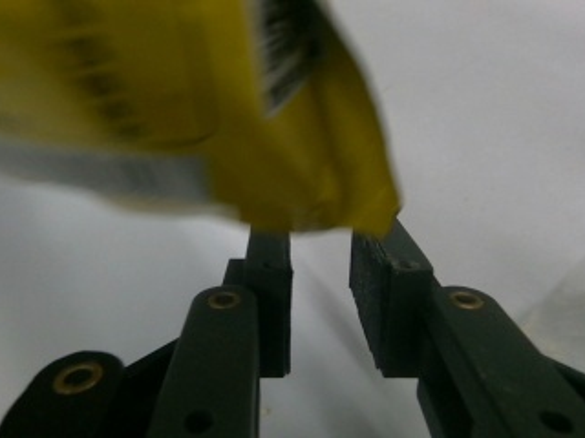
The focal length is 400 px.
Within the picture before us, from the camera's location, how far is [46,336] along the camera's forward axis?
0.451ft

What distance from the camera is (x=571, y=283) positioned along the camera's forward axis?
0.125 metres

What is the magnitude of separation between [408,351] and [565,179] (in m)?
0.114

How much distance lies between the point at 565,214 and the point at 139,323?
154 millimetres

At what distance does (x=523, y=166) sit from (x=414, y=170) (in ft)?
0.136

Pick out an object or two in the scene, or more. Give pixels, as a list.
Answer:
- pouch [297, 172]

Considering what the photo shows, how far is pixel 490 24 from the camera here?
21.3 centimetres

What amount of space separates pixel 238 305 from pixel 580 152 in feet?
0.509

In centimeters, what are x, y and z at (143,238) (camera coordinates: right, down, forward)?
(-6.0, 0.8, 15.8)

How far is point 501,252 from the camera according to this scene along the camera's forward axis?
0.441ft

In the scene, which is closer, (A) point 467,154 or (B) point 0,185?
(A) point 467,154

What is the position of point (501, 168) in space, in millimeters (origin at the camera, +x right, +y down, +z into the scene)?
(82, -20, 156)

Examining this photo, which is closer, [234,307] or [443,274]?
[234,307]

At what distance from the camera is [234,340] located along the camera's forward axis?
6.1cm

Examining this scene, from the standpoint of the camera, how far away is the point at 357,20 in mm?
231

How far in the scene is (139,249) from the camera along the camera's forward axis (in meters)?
0.155

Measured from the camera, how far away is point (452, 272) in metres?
0.132

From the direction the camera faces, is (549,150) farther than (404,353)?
Yes
